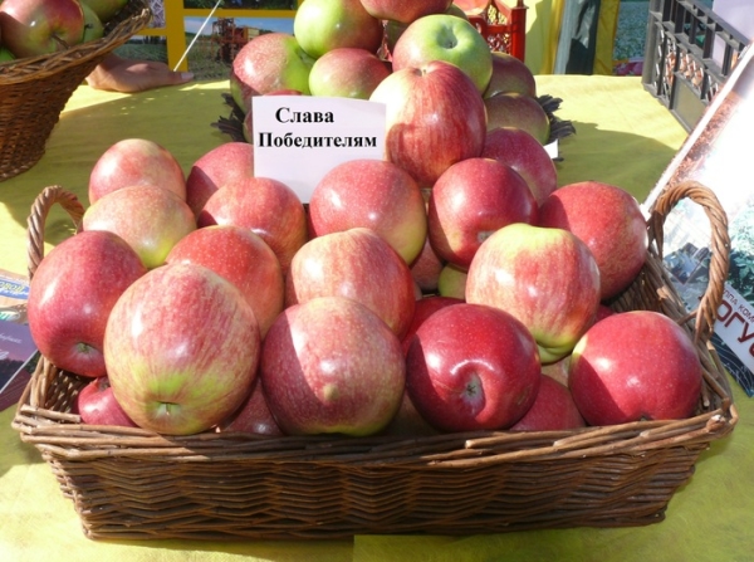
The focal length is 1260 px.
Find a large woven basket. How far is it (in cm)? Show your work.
Position in the image: (380, 465)
Edges: (58, 480), (732, 425)
Size in the image = sqrt((732 - 58)**2 + (480 - 425)**2) = 676 px
Real size ~ 38.2 cm
Distance from the camera = focal length * real size / size in the image = 1260 * 38.2 / 676 = 71.2 cm
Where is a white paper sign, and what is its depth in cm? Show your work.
Position in the image: (313, 137)
Edges: (254, 146), (385, 125)
Size in the image = sqrt((385 - 254)**2 + (146 - 125)**2) = 133 px
Real size ~ 9.4 cm
Distance from the camera = focal length * real size / size in the image = 1260 * 9.4 / 133 = 89.1 cm
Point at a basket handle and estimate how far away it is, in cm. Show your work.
Position in the image: (715, 247)
Edges: (682, 181), (710, 336)
Size in the image = sqrt((710 - 682)**2 + (336 - 181)**2) = 158 px
Real size ~ 9.6 cm
Distance from the camera = focal length * real size / size in the image = 1260 * 9.6 / 158 = 76.6 cm
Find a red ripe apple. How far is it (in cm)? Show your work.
Position in the image: (181, 350)
Edges: (172, 434), (191, 264)
Size in the image = sqrt((191 - 172)**2 + (434 - 264)**2) = 171 px
Real size ~ 9.3 cm
Distance from the camera = focal length * real size / size in the image = 1260 * 9.3 / 171 = 68.5 cm
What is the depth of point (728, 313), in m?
0.894
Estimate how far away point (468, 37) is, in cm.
107.0
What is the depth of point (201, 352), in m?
0.684
